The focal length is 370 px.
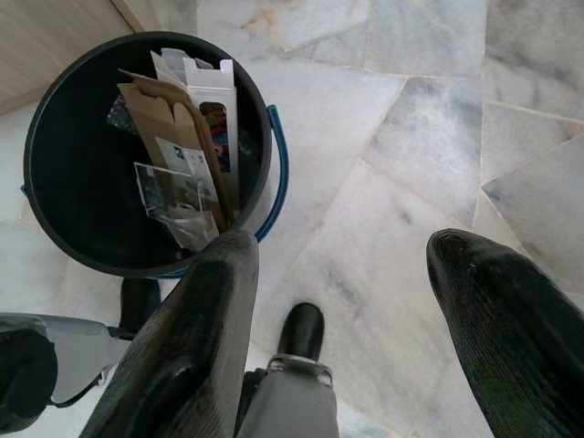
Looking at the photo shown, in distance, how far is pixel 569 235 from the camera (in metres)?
0.656

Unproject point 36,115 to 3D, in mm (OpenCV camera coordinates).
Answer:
(-293, -114, 430)

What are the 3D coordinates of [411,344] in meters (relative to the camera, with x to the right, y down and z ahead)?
(0.217, 0.229, 0.640)

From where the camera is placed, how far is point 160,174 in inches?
23.50

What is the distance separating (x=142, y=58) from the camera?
459 millimetres

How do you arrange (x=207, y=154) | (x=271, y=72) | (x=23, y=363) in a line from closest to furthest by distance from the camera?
(x=23, y=363) → (x=207, y=154) → (x=271, y=72)

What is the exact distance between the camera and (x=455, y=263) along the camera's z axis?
8.1 centimetres

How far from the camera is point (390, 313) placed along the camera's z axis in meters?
0.650

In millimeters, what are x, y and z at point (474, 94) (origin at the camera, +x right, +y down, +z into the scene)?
(356, -227, 699)

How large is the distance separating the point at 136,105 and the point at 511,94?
665 mm

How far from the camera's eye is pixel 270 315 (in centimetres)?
66.1

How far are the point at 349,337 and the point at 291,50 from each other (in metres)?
0.557

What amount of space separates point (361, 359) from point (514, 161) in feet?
1.501

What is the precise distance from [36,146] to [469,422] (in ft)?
2.508

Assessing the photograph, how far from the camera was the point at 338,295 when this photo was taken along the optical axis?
659mm

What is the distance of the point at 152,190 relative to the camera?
0.637m

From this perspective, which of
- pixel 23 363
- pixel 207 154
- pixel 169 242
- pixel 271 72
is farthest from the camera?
pixel 271 72

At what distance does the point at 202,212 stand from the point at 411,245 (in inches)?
14.68

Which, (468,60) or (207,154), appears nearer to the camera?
(207,154)

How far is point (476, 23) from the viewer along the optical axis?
71.7cm

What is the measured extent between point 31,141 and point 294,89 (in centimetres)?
45.5

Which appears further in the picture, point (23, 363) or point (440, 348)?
point (440, 348)

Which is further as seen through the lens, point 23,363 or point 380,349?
point 380,349
